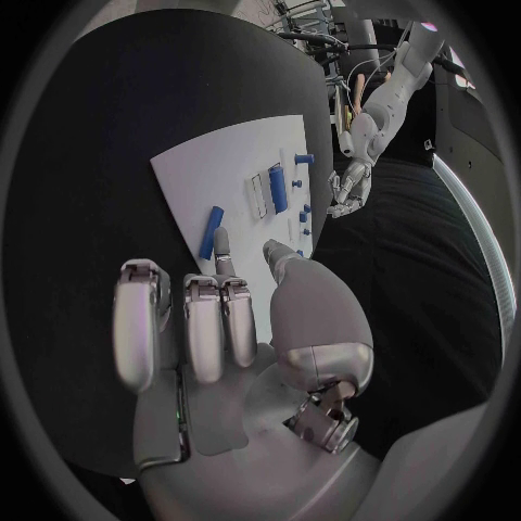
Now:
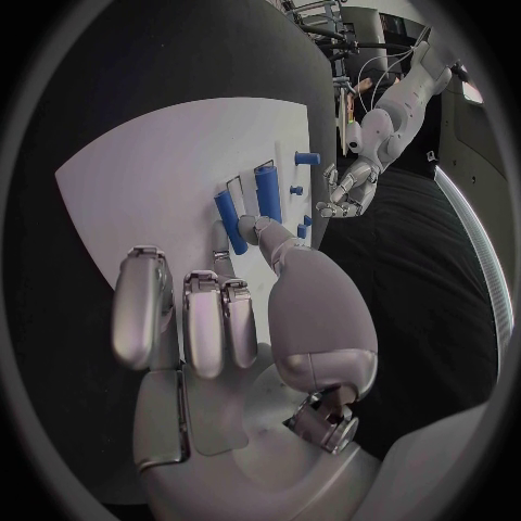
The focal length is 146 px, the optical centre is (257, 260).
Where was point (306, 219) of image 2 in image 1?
[306, 207]
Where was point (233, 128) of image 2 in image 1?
[253, 142]
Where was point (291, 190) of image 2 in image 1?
[293, 184]
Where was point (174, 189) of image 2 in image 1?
[221, 182]
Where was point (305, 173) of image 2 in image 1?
[303, 170]
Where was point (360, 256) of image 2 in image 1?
[360, 244]
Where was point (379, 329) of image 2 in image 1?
[380, 309]
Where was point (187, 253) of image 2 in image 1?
[228, 224]
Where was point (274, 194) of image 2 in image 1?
[281, 186]
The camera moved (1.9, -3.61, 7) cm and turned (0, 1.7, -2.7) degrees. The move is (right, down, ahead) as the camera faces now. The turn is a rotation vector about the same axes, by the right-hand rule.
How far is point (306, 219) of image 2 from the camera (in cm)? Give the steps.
In image 1: (306, 207)
Lens distortion: too large to triangulate
Depth ≈ 31.6 cm
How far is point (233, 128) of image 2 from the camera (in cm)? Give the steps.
In image 1: (253, 142)
Lens distortion: too large to triangulate
Depth ≈ 12.8 cm
